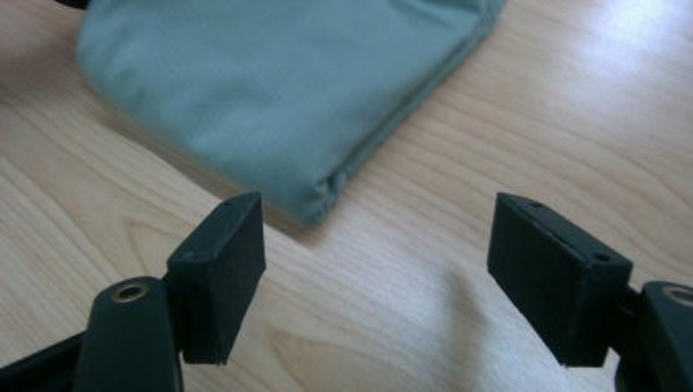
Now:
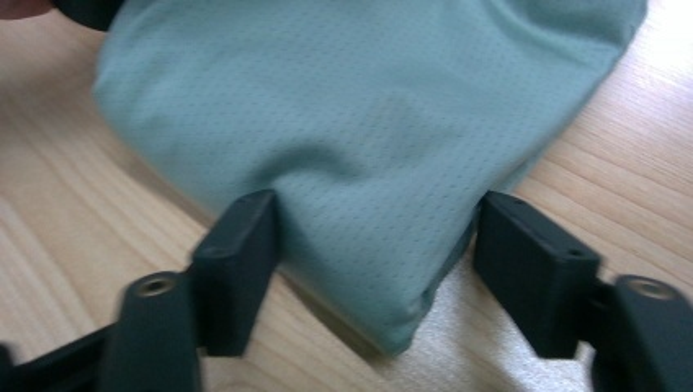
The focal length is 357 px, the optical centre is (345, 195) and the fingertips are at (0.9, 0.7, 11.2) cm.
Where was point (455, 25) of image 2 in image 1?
[356, 2]
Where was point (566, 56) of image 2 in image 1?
[438, 21]
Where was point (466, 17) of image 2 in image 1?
out of view
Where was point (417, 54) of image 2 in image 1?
[326, 24]
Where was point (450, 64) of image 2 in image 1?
[349, 28]
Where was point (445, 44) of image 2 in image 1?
[348, 14]
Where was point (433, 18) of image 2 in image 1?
out of view
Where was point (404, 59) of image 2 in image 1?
[316, 28]
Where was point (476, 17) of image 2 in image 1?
out of view
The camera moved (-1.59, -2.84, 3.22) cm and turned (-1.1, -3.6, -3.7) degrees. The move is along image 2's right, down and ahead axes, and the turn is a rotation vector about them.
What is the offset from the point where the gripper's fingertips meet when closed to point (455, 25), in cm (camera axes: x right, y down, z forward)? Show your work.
In image 1: (356, 2)
Lens distortion: small
With the camera's turn undone = (356, 2) rotated by (1.1, 3.6, 3.7) degrees = (392, -6)
Parallax in x = 392 - 455 = -63 px
Pixels from centre = 392 - 345 = 47 px
Depth = (focal length * move right - pixels from centre * move ahead) / parallax = (357 * (-1.59) - 47 * 3.22) / (-63) = (-567.63 - 151.34) / (-63) = -718.97 / (-63) = 11.4 cm
Right of the camera = (x - centre x) * depth / focal length = (455 - 345) * 11.4 / 357 = 3.5 cm
Down from the camera = (y - centre y) * depth / focal length = (25 - 195) * 11.4 / 357 = -5.4 cm
From the fingertips = (right, down, depth) - fingertips = (3.5, -5.4, 11.4) - (0.9, 0.7, 11.2) = (2.6, -6.1, 0.2) cm
Would closing now pinch that exact spot? no
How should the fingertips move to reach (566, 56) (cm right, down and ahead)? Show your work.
In image 1: (438, 21)
Lens distortion: small
With the camera's turn undone = (438, 21) rotated by (1.1, 3.6, 3.7) degrees = (475, 16)
Parallax in x = 475 - 566 = -91 px
Pixels from centre = 475 - 345 = 130 px
Depth = (focal length * move right - pixels from centre * move ahead) / parallax = (357 * (-1.59) - 130 * 3.22) / (-91) = (-567.63 - 418.6) / (-91) = -986.23 / (-91) = 10.8 cm
Right of the camera = (x - centre x) * depth / focal length = (566 - 345) * 10.8 / 357 = 6.7 cm
Down from the camera = (y - centre y) * depth / focal length = (56 - 195) * 10.8 / 357 = -4.2 cm
From the fingertips = (right, down, depth) - fingertips = (6.7, -4.2, 10.8) - (0.9, 0.7, 11.2) = (5.8, -4.9, -0.4) cm
Would closing now pinch that exact spot? no
